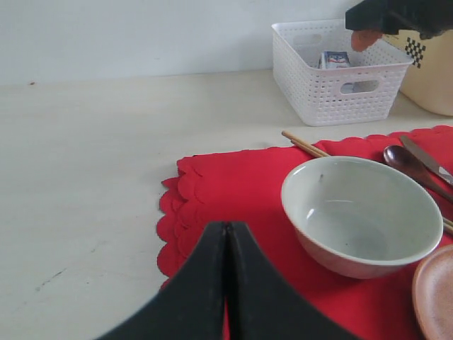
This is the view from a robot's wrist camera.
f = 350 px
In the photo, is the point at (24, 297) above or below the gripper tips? below
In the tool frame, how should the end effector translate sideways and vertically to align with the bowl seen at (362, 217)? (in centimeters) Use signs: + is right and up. 13.5, -10.9
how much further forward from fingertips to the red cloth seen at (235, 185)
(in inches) 9.9
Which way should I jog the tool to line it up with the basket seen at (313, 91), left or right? right
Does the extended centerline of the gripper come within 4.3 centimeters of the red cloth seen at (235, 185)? no
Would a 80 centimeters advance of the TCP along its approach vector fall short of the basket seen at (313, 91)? no
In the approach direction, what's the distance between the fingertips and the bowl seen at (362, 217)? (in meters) 0.203
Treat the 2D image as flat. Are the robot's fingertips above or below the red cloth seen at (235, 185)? below
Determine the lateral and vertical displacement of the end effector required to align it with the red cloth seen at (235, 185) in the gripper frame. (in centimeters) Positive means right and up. 1.0, -9.8
